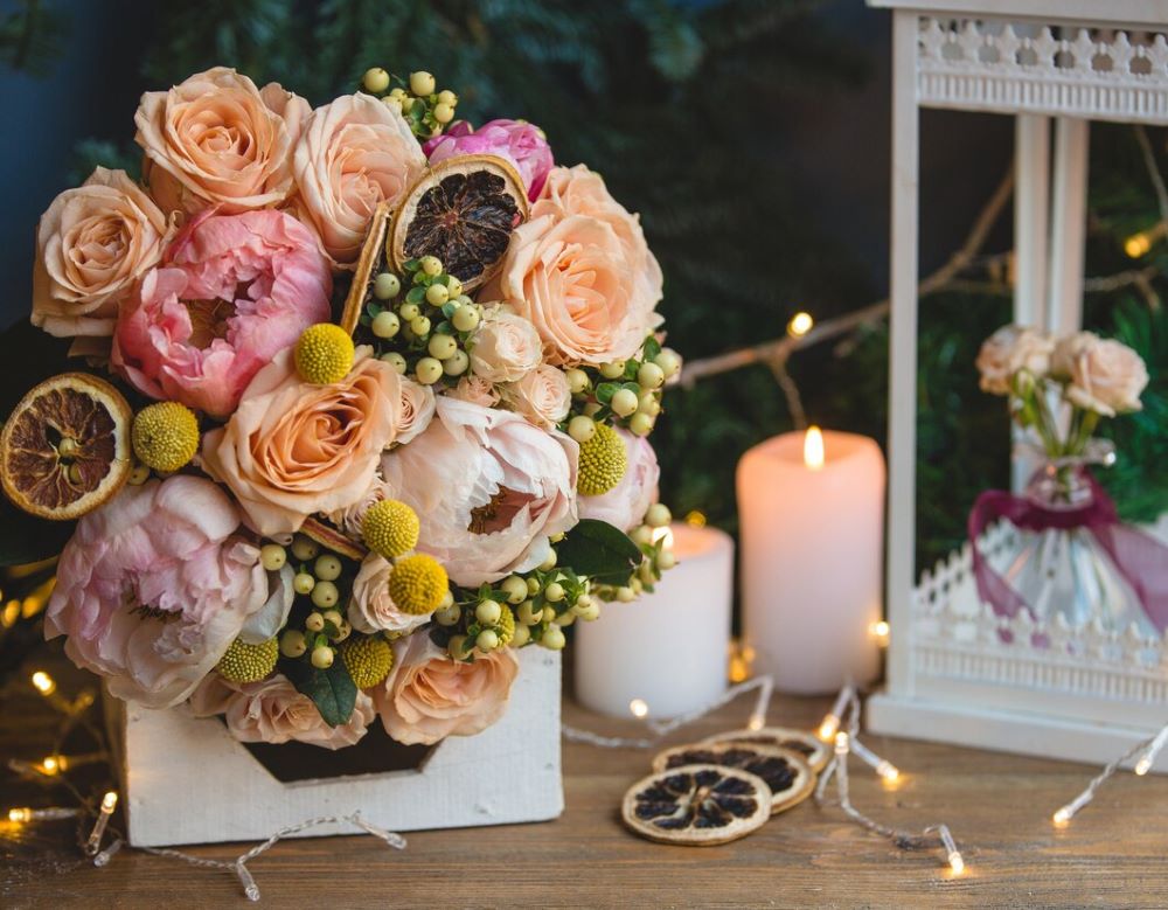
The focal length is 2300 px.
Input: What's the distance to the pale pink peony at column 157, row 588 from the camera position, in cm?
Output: 92.9
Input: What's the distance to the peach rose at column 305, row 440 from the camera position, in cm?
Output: 92.4
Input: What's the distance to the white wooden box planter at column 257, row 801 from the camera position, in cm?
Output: 104.4
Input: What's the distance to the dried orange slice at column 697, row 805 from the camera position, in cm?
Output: 106.6
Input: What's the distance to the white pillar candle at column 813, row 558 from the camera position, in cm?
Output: 122.1
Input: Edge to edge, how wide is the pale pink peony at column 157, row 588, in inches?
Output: 3.5
